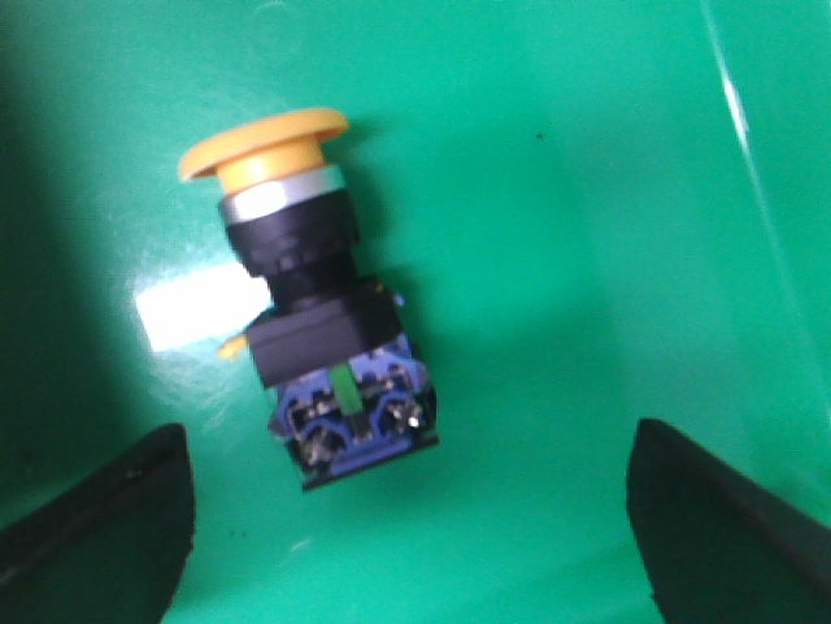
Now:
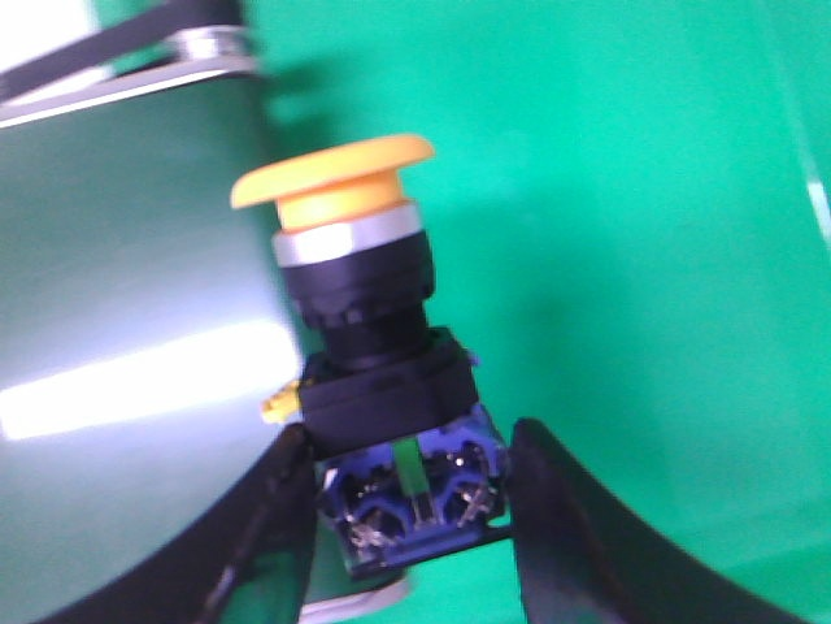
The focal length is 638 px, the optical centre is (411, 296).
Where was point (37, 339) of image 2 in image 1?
out of view
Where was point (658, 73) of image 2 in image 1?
out of view
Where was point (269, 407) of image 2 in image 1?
moved
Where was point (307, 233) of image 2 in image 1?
moved
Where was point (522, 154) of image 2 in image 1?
[283, 53]
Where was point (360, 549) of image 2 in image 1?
on the gripper
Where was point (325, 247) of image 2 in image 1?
moved
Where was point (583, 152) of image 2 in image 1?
[374, 46]
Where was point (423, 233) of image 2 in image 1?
moved
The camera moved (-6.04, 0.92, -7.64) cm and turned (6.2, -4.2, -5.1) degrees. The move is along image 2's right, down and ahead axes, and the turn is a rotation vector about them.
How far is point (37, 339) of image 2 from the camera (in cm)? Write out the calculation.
In image 1: out of view, so can't triangulate
Depth ≈ 17.7 cm
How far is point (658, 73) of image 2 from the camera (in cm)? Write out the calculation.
In image 1: out of view, so can't triangulate
Depth ≈ 25.7 cm
